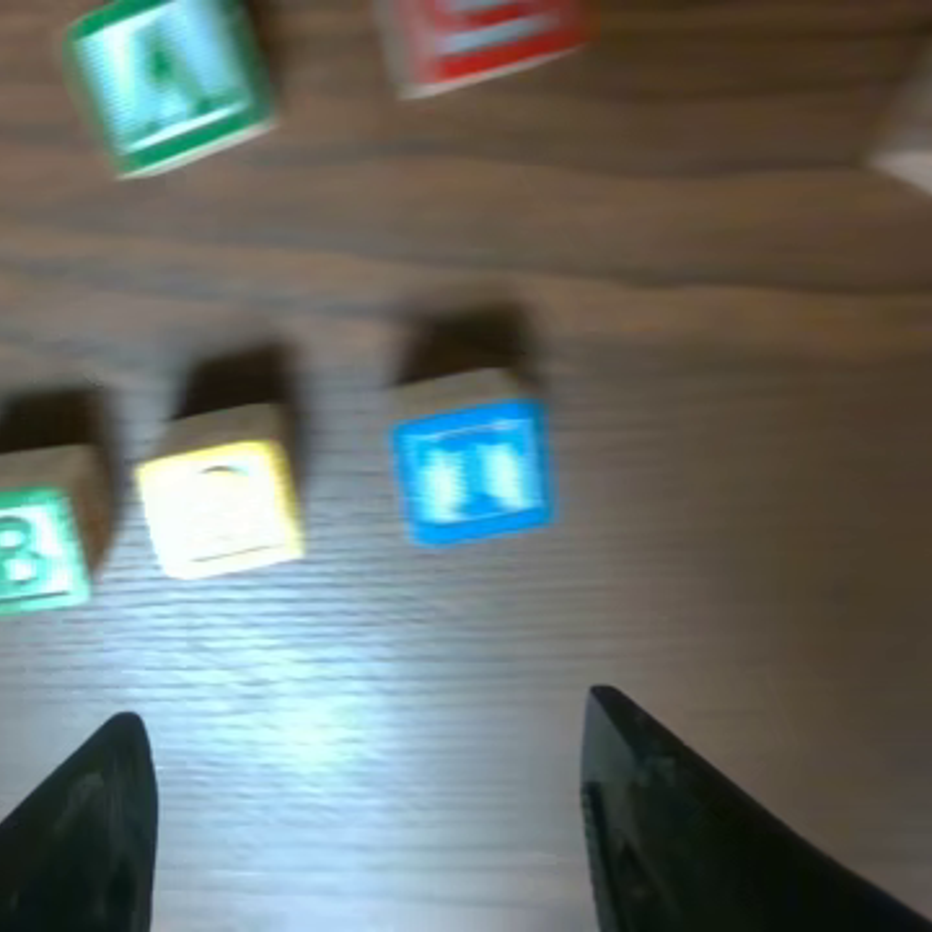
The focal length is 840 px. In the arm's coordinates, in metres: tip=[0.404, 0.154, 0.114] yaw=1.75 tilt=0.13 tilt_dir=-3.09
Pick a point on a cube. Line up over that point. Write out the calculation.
Cube: at (216, 488)
Going straight down, the gripper lands at: (337, 453)
Error right in the image ≈ -0.027 m
Error up in the image ≈ 0.001 m
Image right, in the arm's axes = (cos(yaw), sin(yaw)) = (cos(1.75), sin(1.75)) = (-0.178, 0.984)
Image up, in the arm's axes = (-sin(yaw), cos(yaw)) = (-0.984, -0.178)
Move = error right * image right + error up * image up = -0.027 * (-0.178, 0.984) + 0.001 * (-0.984, -0.178) = (0.004, -0.027) m
Goal = tip + move = (0.404, 0.154) + (0.004, -0.027) = (0.408, 0.127) m
Length of the move = sqrt(0.004^2 + (-0.027)^2) = 0.027 m
Lined up already (within 0.02 m)? 0.027 >= 0.02, so no
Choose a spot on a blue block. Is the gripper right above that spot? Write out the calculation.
Blue block: at (469, 451)
Going straight down, the gripper lands at: (337, 453)
Error right in the image ≈ 0.028 m
Error up in the image ≈ 0.009 m
Image right, in the arm's axes = (cos(yaw), sin(yaw)) = (cos(1.75), sin(1.75)) = (-0.178, 0.984)
Image up, in the arm's axes = (-sin(yaw), cos(yaw)) = (-0.984, -0.178)
Move = error right * image right + error up * image up = 0.028 * (-0.178, 0.984) + 0.009 * (-0.984, -0.178) = (-0.014, 0.026) m
Goal = tip + move = (0.404, 0.154) + (-0.014, 0.026) = (0.390, 0.180) m
Length of the move = sqrt((-0.014)^2 + 0.026^2) = 0.030 m
Lined up (within 0.02 m)? 0.030 >= 0.02, so no
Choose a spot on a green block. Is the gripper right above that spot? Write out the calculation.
Green block: at (164, 68)
Going straight down, the gripper lands at: (337, 453)
Error right in the image ≈ -0.033 m
Error up in the image ≈ 0.085 m
Image right, in the arm's axes = (cos(yaw), sin(yaw)) = (cos(1.75), sin(1.75)) = (-0.178, 0.984)
Image up, in the arm's axes = (-sin(yaw), cos(yaw)) = (-0.984, -0.178)
Move = error right * image right + error up * image up = -0.033 * (-0.178, 0.984) + 0.085 * (-0.984, -0.178) = (-0.078, -0.048) m
Goal = tip + move = (0.404, 0.154) + (-0.078, -0.048) = (0.326, 0.106) m
Length of the move = sqrt((-0.078)^2 + (-0.048)^2) = 0.092 m
Lined up (within 0.02 m)? 0.092 >= 0.02, so no
